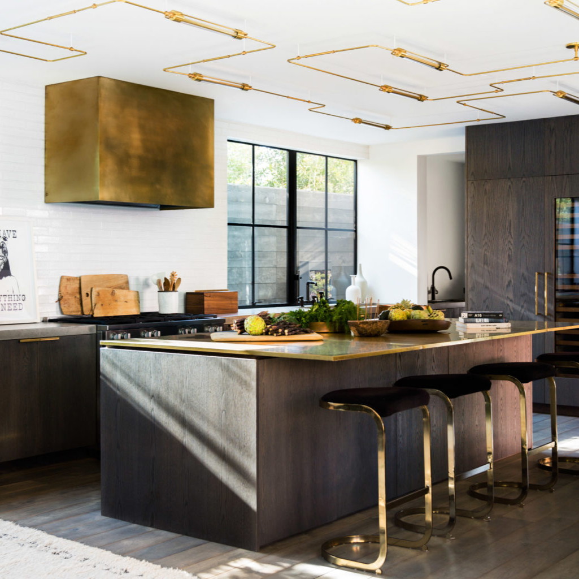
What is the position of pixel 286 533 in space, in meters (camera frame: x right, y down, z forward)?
(-0.02, 1.13, 3.68)

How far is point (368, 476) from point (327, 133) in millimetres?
4890

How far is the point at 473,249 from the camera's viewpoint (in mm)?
7980

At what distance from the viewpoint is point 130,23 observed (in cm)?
454

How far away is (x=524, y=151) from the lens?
7.61 meters

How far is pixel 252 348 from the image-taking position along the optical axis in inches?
142

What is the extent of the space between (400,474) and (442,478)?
51 centimetres

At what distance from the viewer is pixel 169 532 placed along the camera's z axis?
3.83 meters

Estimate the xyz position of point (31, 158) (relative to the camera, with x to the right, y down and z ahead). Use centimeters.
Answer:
(-192, -98, 588)

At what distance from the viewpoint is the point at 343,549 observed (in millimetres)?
3590

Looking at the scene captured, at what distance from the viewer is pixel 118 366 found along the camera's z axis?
4.05 metres

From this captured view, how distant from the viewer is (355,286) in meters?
9.00

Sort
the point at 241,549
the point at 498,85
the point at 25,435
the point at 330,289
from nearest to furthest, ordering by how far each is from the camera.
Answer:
the point at 241,549 → the point at 25,435 → the point at 498,85 → the point at 330,289

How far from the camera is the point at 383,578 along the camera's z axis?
3254mm

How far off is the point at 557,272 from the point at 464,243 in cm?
270

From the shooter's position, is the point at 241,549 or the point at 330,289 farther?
the point at 330,289

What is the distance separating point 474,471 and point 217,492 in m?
2.14

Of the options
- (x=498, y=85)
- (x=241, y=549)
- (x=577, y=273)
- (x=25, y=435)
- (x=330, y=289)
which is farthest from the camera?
(x=330, y=289)

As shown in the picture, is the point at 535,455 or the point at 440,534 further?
the point at 535,455

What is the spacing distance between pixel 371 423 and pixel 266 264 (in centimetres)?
425

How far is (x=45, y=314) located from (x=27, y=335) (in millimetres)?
815

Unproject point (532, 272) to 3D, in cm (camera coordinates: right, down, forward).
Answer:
(235, -17, 762)
